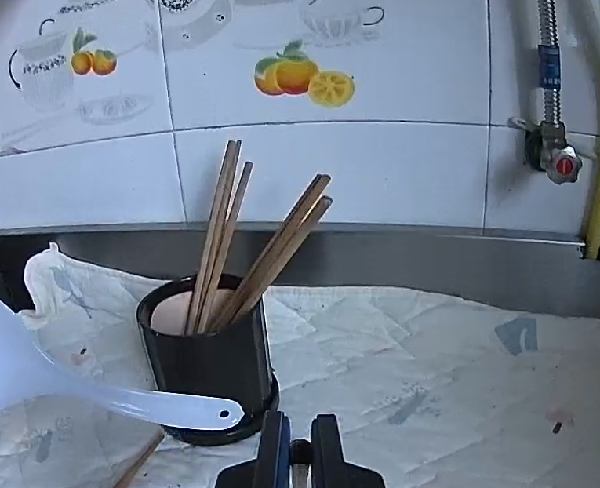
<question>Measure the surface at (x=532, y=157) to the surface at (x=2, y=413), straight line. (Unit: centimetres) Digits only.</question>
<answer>58.4</answer>
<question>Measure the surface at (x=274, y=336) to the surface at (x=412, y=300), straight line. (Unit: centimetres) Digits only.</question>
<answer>14.9</answer>
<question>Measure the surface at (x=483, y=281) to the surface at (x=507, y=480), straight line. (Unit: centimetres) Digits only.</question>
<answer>21.2</answer>
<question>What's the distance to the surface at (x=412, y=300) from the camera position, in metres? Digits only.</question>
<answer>0.477</answer>
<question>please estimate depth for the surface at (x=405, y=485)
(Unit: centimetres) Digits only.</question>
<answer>31.5</answer>
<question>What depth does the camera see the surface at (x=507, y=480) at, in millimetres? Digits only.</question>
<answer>304</answer>
